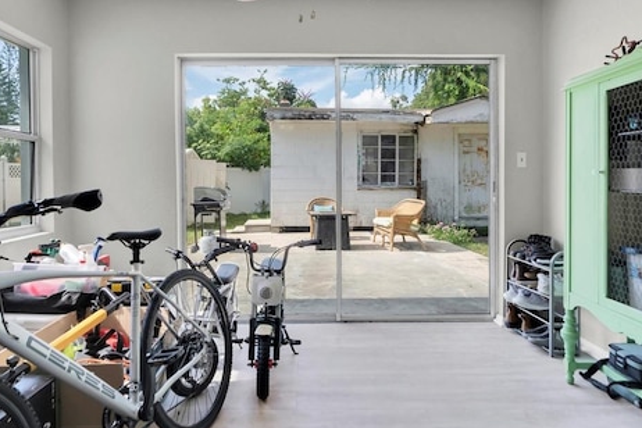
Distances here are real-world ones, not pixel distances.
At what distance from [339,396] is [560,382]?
1.30 meters

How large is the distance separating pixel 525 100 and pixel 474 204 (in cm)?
94

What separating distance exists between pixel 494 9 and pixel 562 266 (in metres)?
2.02

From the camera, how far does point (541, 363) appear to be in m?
2.66

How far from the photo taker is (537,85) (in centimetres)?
317

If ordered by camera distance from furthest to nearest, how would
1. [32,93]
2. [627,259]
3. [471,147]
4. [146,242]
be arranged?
1. [471,147]
2. [32,93]
3. [627,259]
4. [146,242]

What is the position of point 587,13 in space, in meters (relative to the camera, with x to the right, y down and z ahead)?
(1.82, -1.38, 2.66)

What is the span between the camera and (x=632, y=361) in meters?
2.10

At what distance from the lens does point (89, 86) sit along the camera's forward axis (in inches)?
118

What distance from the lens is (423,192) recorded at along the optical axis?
3474mm

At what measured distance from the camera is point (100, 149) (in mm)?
3048

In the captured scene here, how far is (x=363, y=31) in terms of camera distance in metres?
3.04

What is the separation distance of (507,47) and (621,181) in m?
1.59

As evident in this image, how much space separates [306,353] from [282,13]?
8.29 feet

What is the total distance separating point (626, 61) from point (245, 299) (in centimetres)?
293

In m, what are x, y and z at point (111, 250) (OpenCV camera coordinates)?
(-1.68, 0.29, 3.16)

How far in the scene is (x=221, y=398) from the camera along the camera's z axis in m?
2.06

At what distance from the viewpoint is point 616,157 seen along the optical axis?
6.75 ft

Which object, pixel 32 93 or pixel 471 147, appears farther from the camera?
pixel 471 147

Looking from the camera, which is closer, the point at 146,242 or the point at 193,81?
the point at 146,242

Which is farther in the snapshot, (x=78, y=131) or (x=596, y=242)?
(x=78, y=131)

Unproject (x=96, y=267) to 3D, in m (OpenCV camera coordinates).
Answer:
(-1.23, 0.29, 2.16)

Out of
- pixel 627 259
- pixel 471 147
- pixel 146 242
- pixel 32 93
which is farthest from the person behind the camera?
pixel 471 147
